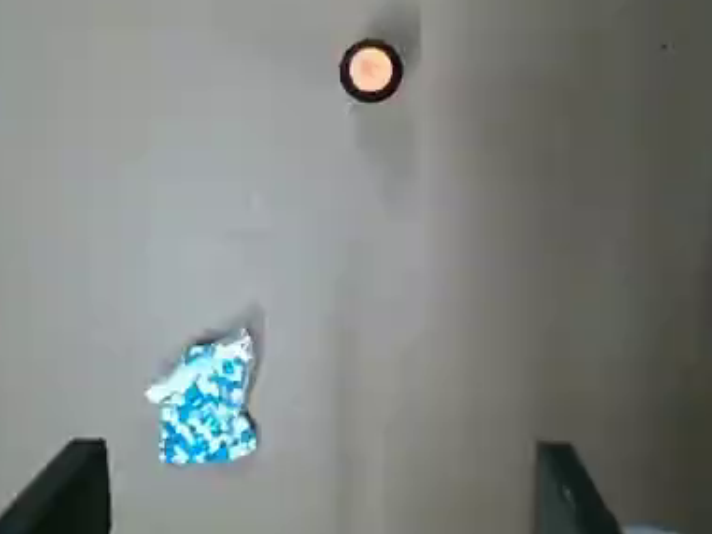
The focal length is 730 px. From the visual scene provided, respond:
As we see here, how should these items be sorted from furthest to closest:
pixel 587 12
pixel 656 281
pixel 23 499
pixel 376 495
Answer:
pixel 376 495 > pixel 656 281 > pixel 587 12 > pixel 23 499

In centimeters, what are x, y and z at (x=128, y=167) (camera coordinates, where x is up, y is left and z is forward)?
(8.2, 18.7, 59.2)

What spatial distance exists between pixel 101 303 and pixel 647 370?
0.469m

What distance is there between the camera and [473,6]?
0.558 metres

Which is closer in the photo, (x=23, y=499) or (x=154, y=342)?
(x=23, y=499)

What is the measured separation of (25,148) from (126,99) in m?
0.094

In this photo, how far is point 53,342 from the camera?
628mm

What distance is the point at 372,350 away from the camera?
2.049 ft

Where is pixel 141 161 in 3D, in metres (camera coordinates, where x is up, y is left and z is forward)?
(0.087, 0.176, 0.591)

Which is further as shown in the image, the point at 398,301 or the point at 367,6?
the point at 398,301

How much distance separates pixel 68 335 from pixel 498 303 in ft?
1.203

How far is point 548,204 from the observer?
23.37 inches

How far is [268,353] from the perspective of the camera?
0.627 meters

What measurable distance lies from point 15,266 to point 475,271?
38.6cm

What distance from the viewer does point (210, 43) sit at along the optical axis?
56.8 centimetres

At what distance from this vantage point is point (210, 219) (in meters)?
0.601

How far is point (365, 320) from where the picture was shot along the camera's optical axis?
61.8 centimetres

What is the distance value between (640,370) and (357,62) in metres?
0.361

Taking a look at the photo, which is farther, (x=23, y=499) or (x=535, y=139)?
(x=535, y=139)

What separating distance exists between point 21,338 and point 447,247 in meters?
0.372

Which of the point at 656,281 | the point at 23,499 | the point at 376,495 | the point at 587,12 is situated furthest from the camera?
the point at 376,495

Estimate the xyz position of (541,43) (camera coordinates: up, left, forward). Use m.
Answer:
(0.178, -0.147, 0.564)

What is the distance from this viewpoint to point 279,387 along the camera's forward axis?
0.633 metres
